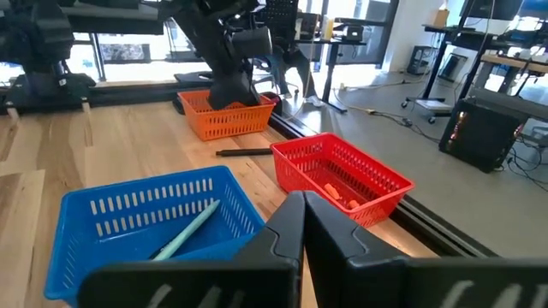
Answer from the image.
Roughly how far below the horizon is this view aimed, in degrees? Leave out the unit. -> 30
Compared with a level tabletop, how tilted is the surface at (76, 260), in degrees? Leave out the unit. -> 83
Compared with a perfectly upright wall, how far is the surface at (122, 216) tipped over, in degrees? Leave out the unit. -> 9
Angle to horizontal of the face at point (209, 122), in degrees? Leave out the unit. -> 87
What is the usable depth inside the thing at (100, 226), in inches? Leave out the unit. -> 2
